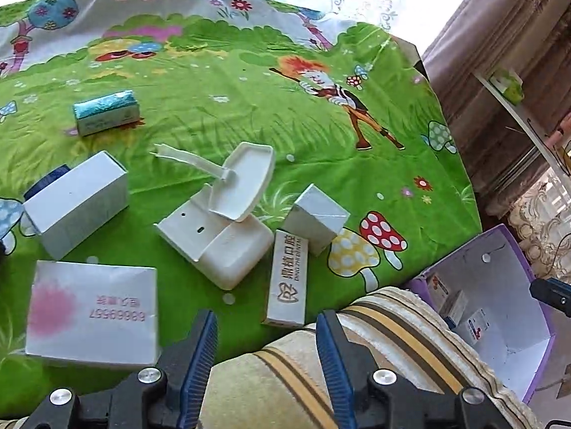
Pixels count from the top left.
Give me the width of the narrow toothpaste box, please. (Unit: inches)
Answer:
That'd be about 1.2 inches.
